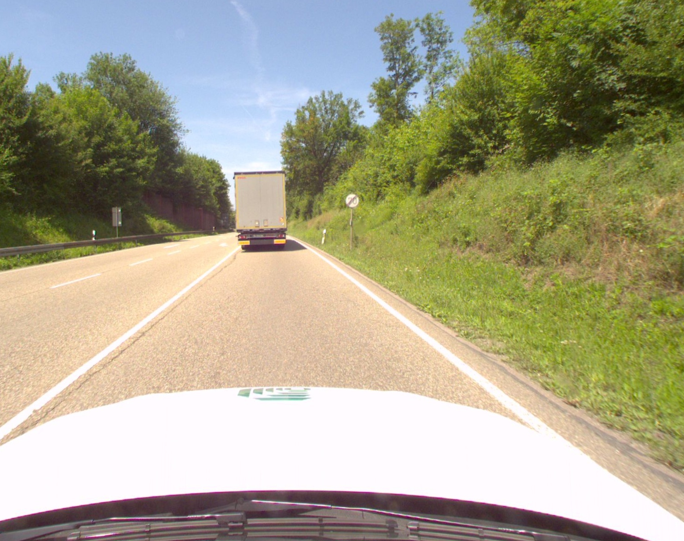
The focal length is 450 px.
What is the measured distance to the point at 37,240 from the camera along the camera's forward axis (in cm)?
2130

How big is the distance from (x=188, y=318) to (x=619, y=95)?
987cm

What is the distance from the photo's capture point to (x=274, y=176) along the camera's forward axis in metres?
21.2

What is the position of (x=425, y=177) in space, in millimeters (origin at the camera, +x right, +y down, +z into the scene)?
(3424, -3966, 19760)

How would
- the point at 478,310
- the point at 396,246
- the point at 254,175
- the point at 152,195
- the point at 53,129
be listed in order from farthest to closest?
the point at 152,195
the point at 53,129
the point at 254,175
the point at 396,246
the point at 478,310

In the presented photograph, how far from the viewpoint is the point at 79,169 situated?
26.7 metres

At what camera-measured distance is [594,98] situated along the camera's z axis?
10.6 meters

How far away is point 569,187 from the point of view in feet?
31.5

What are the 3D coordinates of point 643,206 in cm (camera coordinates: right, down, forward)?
(462, -105, 788)

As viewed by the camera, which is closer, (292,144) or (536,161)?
(536,161)

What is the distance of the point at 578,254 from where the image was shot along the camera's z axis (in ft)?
27.0

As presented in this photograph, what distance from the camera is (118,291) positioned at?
32.3 ft

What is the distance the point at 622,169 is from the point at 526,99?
4.10 m

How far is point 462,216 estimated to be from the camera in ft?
44.5

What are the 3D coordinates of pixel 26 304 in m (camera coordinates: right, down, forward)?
(-6.42, 0.73, 8.33)

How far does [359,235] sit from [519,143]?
1143cm

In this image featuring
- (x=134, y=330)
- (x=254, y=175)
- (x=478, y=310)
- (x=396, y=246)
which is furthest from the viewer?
(x=254, y=175)

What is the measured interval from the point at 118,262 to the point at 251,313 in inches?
537

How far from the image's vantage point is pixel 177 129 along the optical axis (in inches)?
2360

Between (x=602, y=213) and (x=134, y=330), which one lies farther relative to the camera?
(x=602, y=213)

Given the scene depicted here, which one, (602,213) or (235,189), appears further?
(235,189)

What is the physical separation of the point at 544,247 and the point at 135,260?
1671 cm

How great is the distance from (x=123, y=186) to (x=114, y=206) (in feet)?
5.86
